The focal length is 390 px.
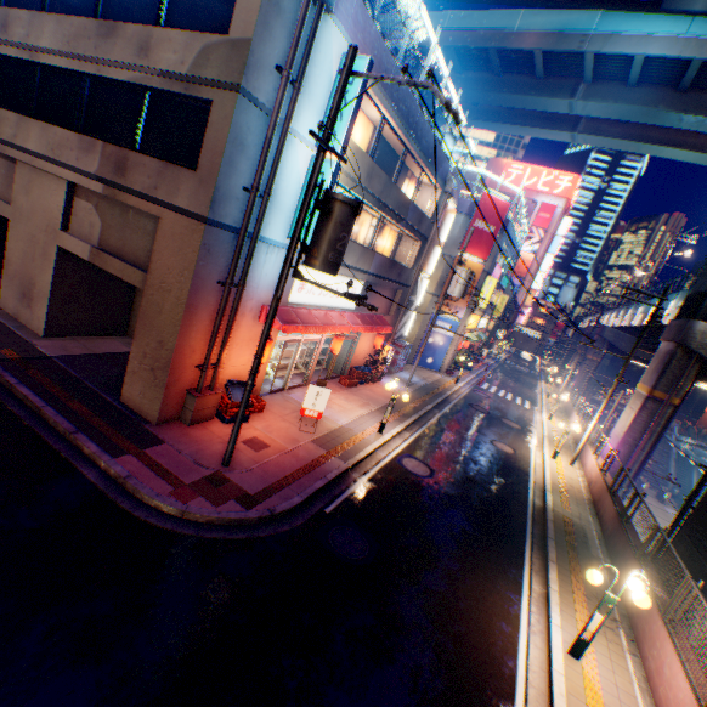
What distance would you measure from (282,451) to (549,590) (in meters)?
8.09

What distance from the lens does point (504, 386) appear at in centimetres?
3813

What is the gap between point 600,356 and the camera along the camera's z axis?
5053 centimetres

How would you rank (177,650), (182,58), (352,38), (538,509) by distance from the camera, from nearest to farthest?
(177,650) → (182,58) → (352,38) → (538,509)

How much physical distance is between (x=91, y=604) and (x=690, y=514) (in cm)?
1661

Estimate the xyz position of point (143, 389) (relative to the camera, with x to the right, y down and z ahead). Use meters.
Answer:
(-5.95, 1.02, 10.90)

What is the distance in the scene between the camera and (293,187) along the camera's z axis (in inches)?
461

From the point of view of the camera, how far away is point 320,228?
26.8 feet

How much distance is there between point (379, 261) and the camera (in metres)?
19.2

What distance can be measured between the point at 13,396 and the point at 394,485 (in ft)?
36.3

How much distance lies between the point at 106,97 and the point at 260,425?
36.5 feet

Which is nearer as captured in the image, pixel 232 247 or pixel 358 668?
pixel 358 668

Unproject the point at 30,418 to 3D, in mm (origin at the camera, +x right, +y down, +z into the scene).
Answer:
(-8018, 1620, 9496)

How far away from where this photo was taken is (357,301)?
26.2ft

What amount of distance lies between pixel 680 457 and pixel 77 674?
62.0m

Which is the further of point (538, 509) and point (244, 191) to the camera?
point (538, 509)

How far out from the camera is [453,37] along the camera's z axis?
3216 cm

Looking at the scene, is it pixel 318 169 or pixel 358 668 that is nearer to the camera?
pixel 358 668

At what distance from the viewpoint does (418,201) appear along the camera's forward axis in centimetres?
2290

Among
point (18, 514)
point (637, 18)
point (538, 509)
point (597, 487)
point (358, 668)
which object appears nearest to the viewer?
point (358, 668)

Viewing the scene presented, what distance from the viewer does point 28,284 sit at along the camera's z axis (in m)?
13.6

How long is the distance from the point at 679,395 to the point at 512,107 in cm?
2770

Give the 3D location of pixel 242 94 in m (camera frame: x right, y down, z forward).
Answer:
(-2.55, -5.93, 8.98)
